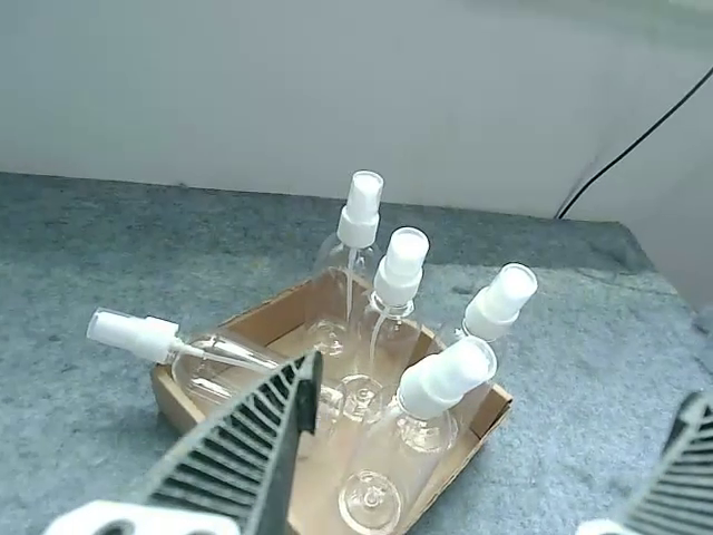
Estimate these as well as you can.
- sensor-to-point <51, 240> distance: 39.1 cm
- viewer distance to point <538, 292>: 47.0 cm
- point <315, 134>/point <224, 280> closer to camera: point <224, 280>
- point <97, 223> distance to camera: 41.5 cm
